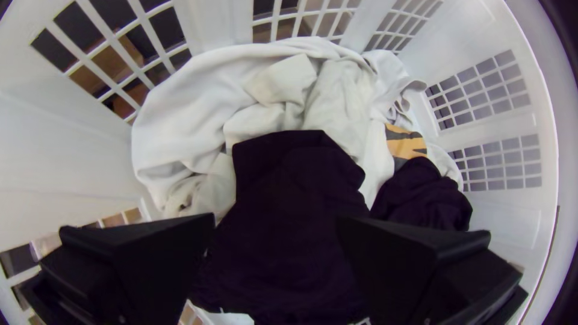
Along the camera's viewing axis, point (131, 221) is 185 mm out.
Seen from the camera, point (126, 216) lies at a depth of 180 mm.
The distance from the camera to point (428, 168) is 220 mm.
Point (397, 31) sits 186 mm from the camera.
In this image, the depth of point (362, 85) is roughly 199 mm.
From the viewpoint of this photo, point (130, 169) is 177 mm away.
